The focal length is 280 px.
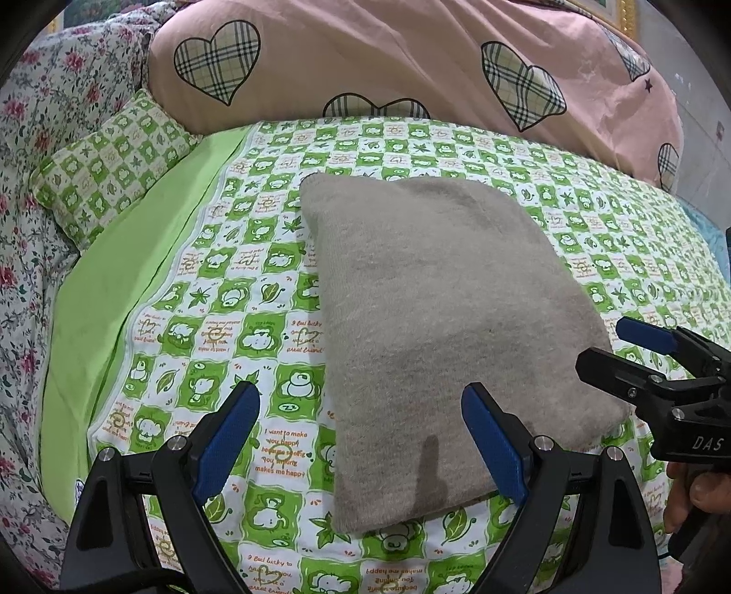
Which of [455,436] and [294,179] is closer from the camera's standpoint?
[455,436]

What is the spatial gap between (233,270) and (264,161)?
8.77 inches

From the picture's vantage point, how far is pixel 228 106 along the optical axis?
0.424 meters

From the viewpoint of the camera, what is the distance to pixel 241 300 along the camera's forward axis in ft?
0.832

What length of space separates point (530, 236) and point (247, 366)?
0.286 m

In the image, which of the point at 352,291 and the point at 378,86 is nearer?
the point at 352,291

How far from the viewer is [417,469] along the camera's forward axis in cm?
13.1

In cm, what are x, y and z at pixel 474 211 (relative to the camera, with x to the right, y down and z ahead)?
(11.2, -9.4, 25.1)

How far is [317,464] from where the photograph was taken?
0.166 meters

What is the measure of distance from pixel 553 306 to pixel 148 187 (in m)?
0.630

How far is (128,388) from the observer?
0.621ft

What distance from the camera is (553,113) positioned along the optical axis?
1.216ft

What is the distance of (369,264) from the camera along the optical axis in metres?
0.196

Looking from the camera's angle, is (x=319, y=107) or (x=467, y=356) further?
(x=319, y=107)

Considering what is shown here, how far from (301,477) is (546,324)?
20.3 centimetres

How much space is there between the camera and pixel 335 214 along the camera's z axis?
9.28 inches

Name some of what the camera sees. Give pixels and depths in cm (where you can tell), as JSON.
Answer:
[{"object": "green-and-white checked bed sheet", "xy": [256, 329], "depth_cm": 23.4}, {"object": "grey knitted garment", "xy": [438, 320], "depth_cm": 16.8}, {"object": "small checked pillow", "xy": [109, 165]}, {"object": "floral cover", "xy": [23, 255]}]

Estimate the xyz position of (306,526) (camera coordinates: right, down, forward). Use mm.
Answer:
(-34, 138, 138)
